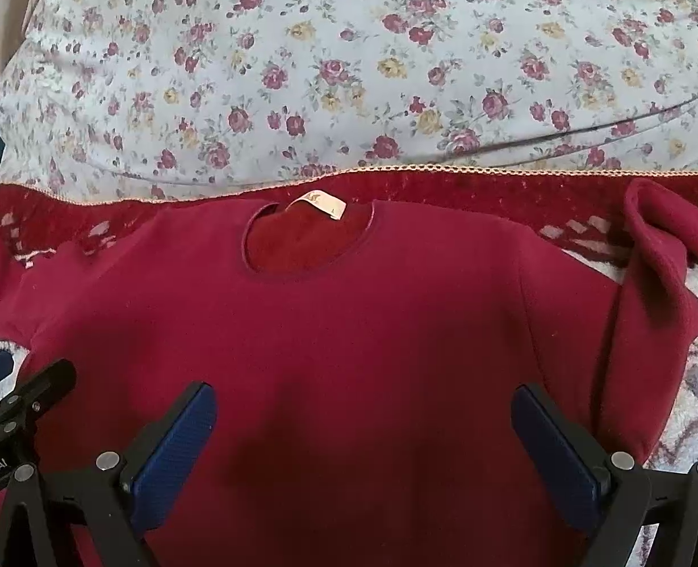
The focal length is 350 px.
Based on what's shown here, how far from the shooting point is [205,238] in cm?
25.8

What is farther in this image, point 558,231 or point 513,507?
point 558,231

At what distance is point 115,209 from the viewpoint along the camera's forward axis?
38.0cm

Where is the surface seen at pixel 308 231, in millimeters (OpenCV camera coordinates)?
(-29, -37, 248)

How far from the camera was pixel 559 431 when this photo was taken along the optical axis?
0.076 metres

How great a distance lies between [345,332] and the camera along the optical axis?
0.588 feet

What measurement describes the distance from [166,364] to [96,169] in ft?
1.287

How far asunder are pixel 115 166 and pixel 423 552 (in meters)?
0.513

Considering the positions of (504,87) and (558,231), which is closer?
(558,231)

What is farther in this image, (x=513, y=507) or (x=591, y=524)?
(x=513, y=507)

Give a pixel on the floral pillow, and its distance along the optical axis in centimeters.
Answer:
[384, 42], 27.6 centimeters

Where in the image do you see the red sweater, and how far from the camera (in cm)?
[356, 337], 17.5 cm

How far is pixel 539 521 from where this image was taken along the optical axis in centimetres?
9.8

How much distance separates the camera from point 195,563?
0.332 ft

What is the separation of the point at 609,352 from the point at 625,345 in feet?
0.052

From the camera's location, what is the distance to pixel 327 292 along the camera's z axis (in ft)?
0.661

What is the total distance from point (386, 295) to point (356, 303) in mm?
17

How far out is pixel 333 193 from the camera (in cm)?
31.0

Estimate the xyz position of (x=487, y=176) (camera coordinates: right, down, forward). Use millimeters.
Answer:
(129, -101, 300)
